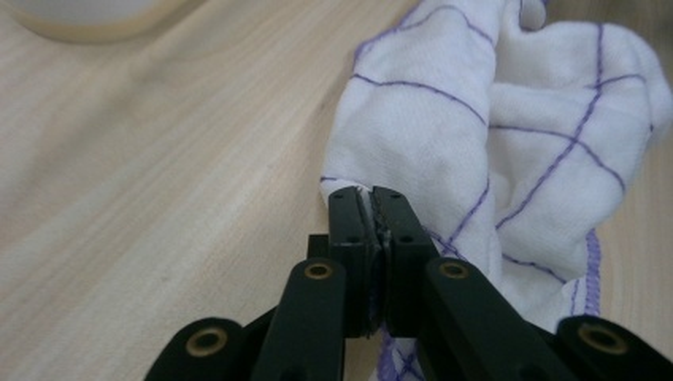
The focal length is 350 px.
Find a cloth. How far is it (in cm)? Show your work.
Pixel: (503, 111)
Opposite edges: (347, 87), (623, 193)
Apparent size = √((623 − 347)² + (193 − 87)²) = 296 px
True size ≈ 9.5 cm
Depth = focal length × true size / apparent size = 350 × 9.5 / 296 = 11.2 cm
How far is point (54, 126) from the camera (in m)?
0.123
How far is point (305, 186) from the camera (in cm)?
13.1
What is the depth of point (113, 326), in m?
0.099
